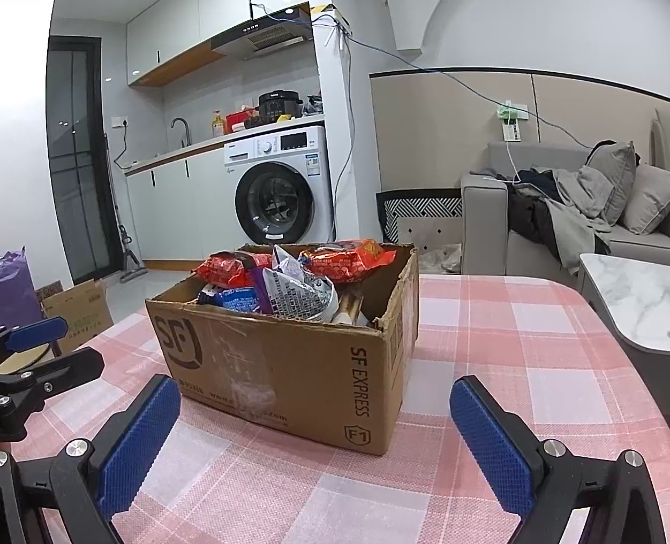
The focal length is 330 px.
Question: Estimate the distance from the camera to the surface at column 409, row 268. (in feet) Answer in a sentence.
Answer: I'd estimate 0.9 ft.

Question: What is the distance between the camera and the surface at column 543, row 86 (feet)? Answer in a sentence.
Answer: It's roughly 5.9 ft from the lens.

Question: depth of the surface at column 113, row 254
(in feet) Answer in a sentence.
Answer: That's 9.0 ft.

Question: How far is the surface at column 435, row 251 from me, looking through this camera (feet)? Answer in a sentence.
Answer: It's roughly 7.9 ft from the lens.

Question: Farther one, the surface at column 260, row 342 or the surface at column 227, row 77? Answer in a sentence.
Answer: That's the surface at column 227, row 77.

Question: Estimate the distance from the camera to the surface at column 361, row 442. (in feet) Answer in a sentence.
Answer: The camera is 0.7 ft from the surface at column 361, row 442.

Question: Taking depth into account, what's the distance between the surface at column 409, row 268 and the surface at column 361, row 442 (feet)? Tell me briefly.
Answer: Estimated: 0.5 ft.

